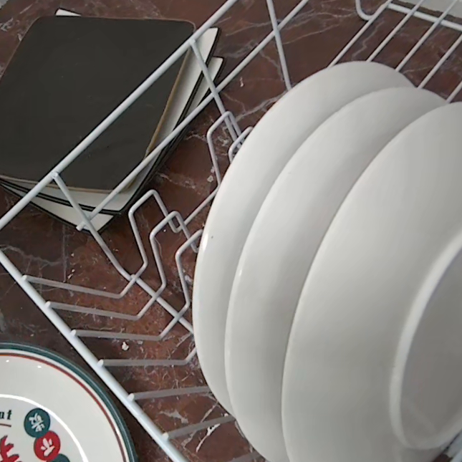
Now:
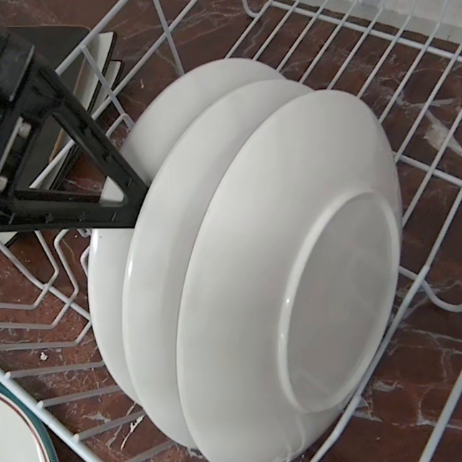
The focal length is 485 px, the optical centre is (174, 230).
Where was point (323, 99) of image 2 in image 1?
out of view
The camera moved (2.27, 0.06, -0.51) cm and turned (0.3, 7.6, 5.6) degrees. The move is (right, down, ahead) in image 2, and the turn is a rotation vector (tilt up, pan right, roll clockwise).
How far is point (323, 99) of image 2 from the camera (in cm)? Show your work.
Same point in image 1: out of view, so can't triangulate
Depth ≈ 23.8 cm
